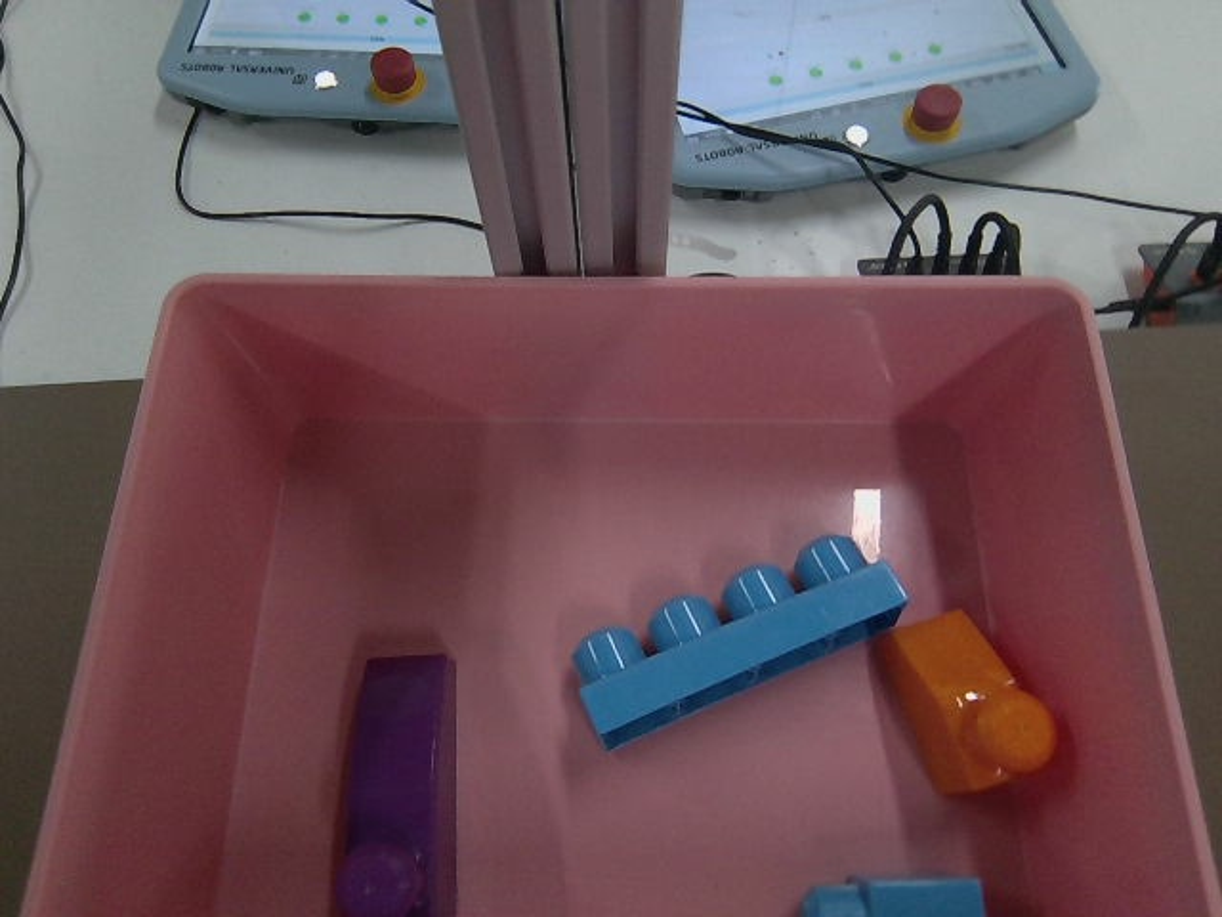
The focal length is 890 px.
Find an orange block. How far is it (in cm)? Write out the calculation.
Pixel: (986, 734)
Endpoints: (935, 619), (1006, 782)
Apparent size = √((1006 - 935)² + (782 - 619)²) = 178 px
Actual size ≈ 6.3 cm
Distance = focal length × actual size / apparent size = 890 × 6.3 / 178 = 31.5 cm
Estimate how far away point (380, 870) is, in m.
0.282
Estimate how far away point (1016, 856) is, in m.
0.330
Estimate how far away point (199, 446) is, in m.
0.328
